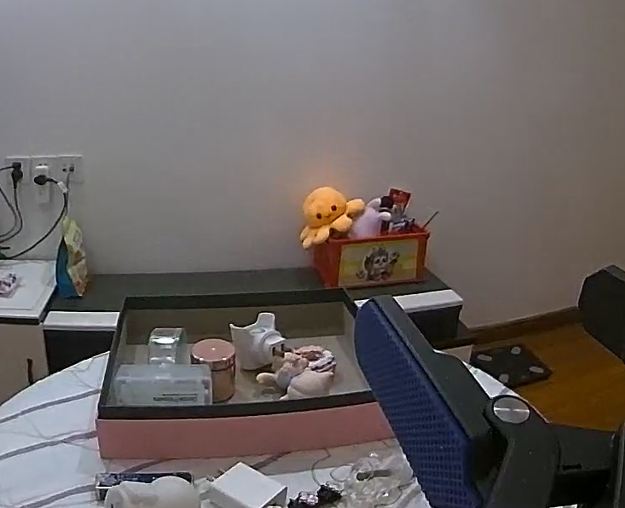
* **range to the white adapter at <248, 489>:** 1.2 ft
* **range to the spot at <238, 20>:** 4.7 ft
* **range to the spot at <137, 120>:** 4.7 ft
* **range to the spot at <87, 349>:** 4.1 ft
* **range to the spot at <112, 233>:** 5.0 ft
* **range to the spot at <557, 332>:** 6.8 ft
